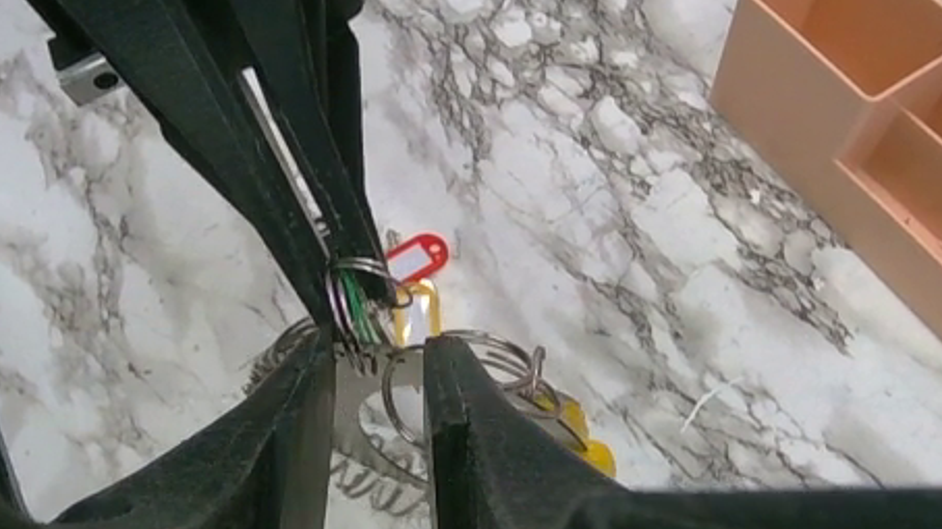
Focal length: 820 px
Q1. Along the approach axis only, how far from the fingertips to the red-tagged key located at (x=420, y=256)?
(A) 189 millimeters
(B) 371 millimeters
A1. (A)

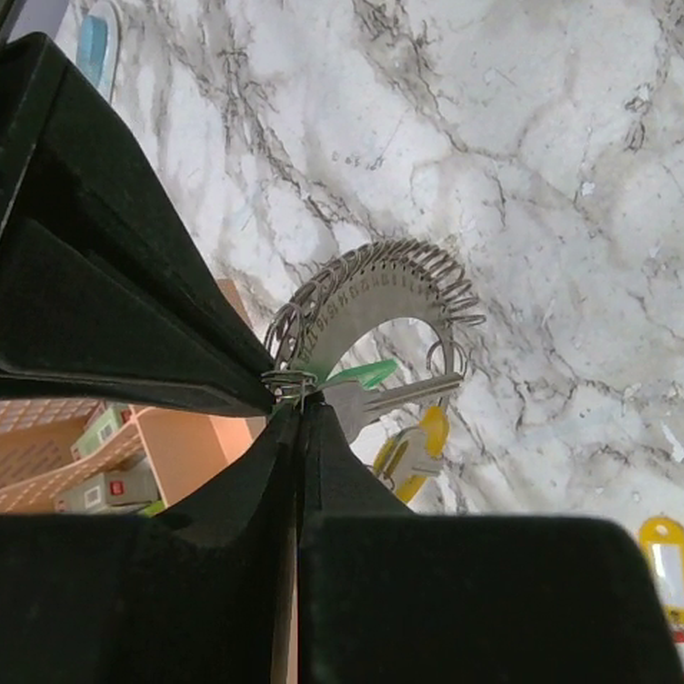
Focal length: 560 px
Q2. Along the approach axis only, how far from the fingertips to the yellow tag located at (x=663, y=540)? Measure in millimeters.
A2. 18 millimeters.

